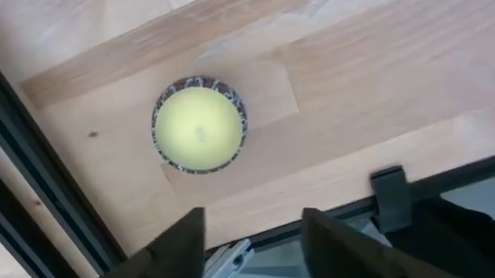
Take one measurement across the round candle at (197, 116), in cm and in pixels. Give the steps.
True size ≈ 5.3 cm
Edges: (195, 86), (201, 170)
Apparent size = √((201 − 195)² + (170 − 86)²) = 84 px
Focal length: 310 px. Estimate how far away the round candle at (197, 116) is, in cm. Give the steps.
Depth = focal length × true size / apparent size = 310 × 5.3 / 84 = 19.6 cm
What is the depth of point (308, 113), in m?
0.222
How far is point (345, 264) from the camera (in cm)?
7.2
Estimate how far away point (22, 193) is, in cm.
24.6
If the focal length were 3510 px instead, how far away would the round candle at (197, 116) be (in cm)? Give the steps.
Depth = focal length × true size / apparent size = 3510 × 5.3 / 84 = 221.5 cm
